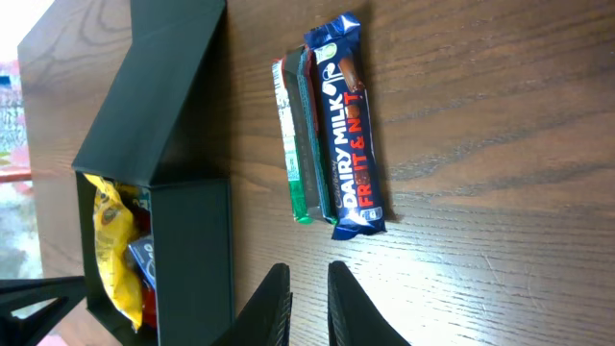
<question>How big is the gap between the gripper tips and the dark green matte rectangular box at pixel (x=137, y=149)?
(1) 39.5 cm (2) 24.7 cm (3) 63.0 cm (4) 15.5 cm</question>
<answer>(2)</answer>
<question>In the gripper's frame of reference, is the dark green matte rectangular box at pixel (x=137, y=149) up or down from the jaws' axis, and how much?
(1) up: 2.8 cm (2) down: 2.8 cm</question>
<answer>(2)</answer>
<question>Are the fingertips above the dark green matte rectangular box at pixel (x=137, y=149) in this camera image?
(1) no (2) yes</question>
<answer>(1)</answer>
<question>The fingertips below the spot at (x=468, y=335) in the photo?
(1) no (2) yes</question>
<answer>(1)</answer>
